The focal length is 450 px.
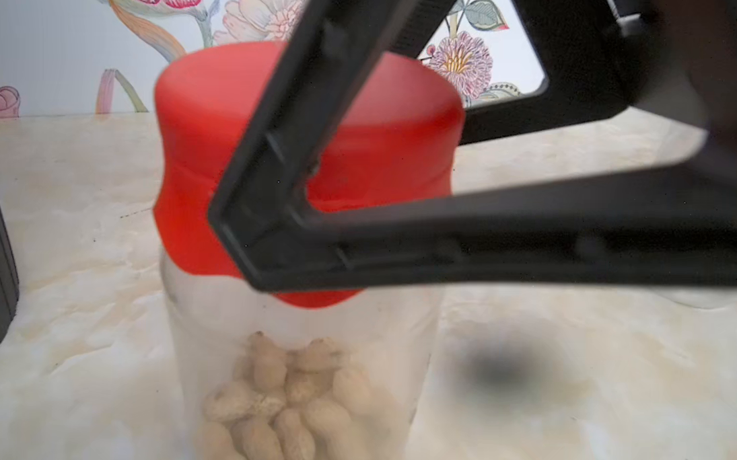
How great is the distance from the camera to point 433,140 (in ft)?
0.285

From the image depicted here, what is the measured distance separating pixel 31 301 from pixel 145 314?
2.22 inches

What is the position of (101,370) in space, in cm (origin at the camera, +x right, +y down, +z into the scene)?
(-11.5, 5.6, 18.4)

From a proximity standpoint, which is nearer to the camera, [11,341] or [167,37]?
[11,341]

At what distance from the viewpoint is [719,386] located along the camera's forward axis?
0.221m

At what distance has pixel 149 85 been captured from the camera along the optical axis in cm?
41.0

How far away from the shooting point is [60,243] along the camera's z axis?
0.249 m

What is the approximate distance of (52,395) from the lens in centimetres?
17.2

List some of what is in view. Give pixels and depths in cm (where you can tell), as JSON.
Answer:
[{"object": "tabletop", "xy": [680, 459], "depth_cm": 18.5}, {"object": "jar", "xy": [400, 327]}]

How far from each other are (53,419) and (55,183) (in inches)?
7.51

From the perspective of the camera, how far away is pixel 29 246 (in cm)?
24.3

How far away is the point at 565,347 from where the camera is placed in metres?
0.229

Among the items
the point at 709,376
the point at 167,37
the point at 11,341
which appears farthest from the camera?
the point at 167,37

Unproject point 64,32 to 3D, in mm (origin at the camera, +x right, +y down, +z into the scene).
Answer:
(-252, -152, 369)

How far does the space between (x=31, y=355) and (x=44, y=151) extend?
0.205 metres

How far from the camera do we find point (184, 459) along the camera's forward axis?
0.518ft

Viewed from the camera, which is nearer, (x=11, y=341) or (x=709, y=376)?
(x=11, y=341)

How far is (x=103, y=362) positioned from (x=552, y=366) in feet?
0.673
